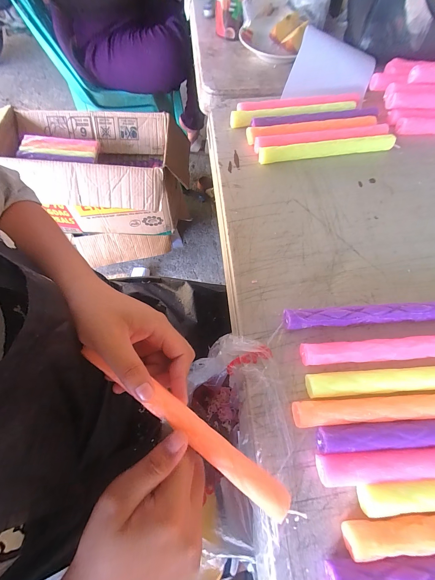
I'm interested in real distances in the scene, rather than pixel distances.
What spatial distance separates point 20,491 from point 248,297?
0.789 ft

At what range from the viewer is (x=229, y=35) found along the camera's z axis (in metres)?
0.489

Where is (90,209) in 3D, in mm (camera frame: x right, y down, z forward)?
(-402, -254, 774)

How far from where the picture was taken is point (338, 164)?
355mm

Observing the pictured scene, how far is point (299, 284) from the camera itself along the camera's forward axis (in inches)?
11.20

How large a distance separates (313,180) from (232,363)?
27.4 centimetres

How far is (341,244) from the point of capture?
0.307 meters

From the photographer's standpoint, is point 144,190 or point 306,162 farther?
point 144,190

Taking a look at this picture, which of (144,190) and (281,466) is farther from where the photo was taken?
(144,190)

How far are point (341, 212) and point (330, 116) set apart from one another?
0.564 feet

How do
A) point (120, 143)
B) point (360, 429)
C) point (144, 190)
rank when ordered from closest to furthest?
point (360, 429) → point (144, 190) → point (120, 143)

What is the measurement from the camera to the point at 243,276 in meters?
0.293

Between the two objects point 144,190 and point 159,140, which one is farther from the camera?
point 159,140

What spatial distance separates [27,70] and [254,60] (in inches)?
76.63

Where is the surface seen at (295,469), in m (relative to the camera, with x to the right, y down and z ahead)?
(0.069, 0.159, 0.216)

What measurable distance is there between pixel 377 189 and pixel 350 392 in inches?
11.04

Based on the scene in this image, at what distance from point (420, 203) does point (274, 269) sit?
0.228m

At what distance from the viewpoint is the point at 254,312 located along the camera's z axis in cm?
27.5

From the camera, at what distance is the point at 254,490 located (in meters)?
0.181

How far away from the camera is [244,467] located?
18.6 cm

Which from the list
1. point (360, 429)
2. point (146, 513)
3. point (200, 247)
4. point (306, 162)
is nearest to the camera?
point (146, 513)

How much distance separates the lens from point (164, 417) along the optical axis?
190mm

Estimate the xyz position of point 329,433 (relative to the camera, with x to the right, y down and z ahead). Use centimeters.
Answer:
(9.6, 12.3, 20.8)
